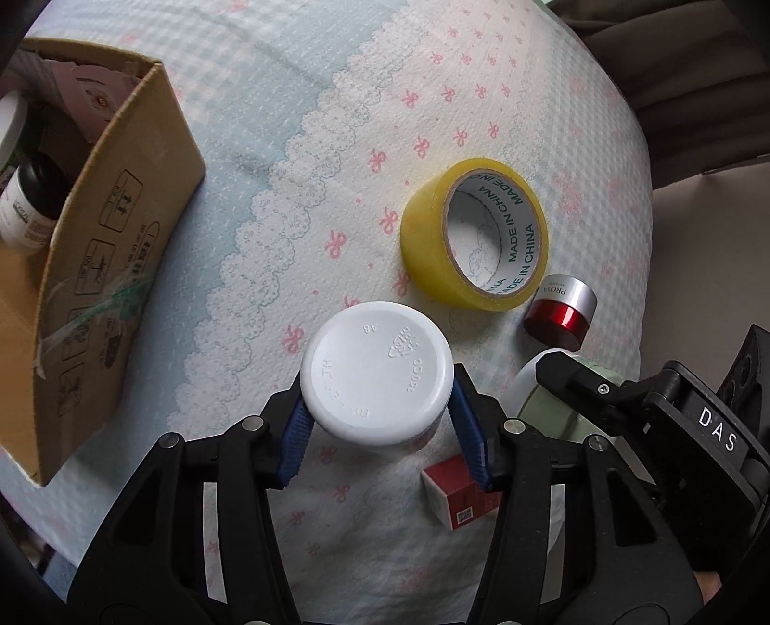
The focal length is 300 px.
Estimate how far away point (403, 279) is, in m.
0.189
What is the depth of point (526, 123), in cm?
22.6
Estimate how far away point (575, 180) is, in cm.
25.0
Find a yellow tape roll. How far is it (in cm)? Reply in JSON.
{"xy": [487, 181], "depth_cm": 18.0}
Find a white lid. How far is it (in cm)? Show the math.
Pixel: (375, 372)
Opposite edges: (300, 373), (453, 373)
Size in the image = 453 − 300 = 153 px
Actual size ≈ 5.0 cm
Distance from the camera = focal length × actual size ÷ size in the image = 300 × 5.0 ÷ 153 = 9.8 cm
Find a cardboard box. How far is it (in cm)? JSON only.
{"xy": [455, 497], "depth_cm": 16.5}
